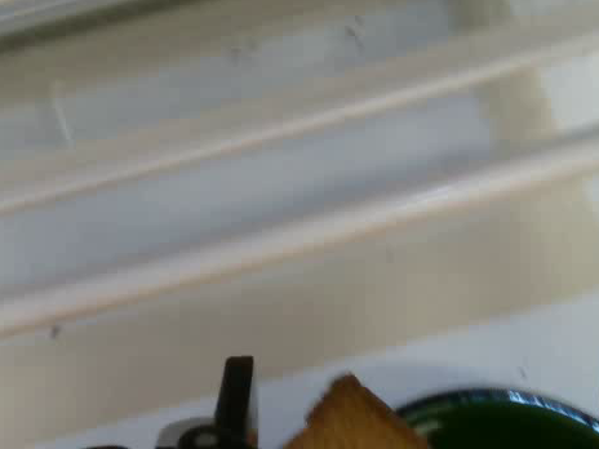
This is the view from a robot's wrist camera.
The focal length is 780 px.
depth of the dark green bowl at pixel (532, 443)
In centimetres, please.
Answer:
~35.7 cm
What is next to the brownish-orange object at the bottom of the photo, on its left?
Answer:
A black object, which looks like part of the gripper, is to its left.
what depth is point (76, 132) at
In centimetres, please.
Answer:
~48.7 cm
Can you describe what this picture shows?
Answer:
A blurry close-up shows pale bars running diagonally across a white and beige background, with a black part, a brownish-orange object and a dark green rounded object along the bottom edge.
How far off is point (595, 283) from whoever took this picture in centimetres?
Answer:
~40.4 cm
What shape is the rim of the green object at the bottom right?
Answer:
Curved, like part of a circle
